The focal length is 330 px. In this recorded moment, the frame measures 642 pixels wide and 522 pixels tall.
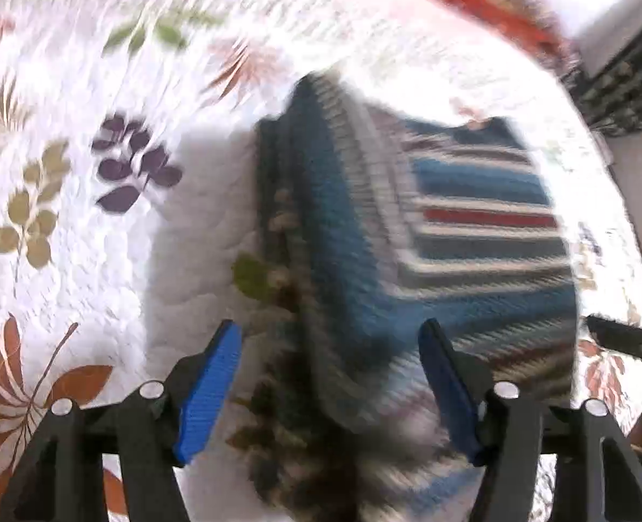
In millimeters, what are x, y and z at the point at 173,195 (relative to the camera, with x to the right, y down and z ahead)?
(-96, -42, 198)

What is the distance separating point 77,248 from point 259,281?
11.9 cm

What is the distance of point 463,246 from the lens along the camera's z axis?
0.189m

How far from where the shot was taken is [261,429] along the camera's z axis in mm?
173

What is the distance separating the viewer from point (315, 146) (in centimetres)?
16.0

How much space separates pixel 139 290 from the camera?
0.173 metres

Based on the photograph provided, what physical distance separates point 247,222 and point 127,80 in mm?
166

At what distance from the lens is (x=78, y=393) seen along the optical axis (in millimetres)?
138

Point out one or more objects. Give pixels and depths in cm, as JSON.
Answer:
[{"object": "small knitted sweater", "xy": [462, 236], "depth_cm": 19.1}, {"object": "floral quilt", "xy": [58, 192], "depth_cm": 16.6}]

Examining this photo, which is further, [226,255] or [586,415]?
[226,255]

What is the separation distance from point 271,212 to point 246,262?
0.115ft

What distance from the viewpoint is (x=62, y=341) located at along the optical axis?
0.144 m

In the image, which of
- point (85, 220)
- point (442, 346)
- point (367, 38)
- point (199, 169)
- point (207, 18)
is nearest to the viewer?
point (442, 346)

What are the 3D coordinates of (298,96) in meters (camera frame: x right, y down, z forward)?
(-0.013, -0.093, 0.172)

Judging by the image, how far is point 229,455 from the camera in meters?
0.161

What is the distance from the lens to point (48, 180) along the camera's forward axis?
0.540ft

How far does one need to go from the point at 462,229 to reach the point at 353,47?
0.897 feet

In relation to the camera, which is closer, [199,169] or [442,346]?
[442,346]
